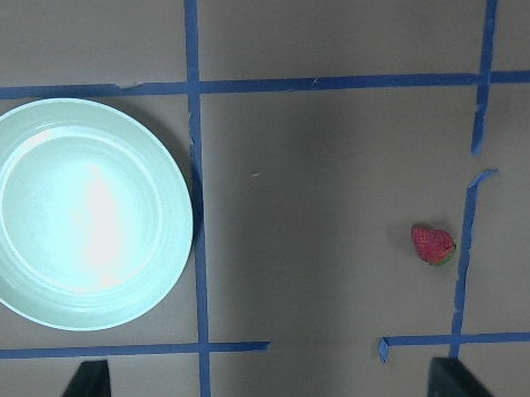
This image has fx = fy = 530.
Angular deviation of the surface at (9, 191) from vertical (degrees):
82
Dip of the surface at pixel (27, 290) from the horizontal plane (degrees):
27
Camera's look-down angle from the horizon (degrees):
77
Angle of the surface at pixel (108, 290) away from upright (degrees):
73
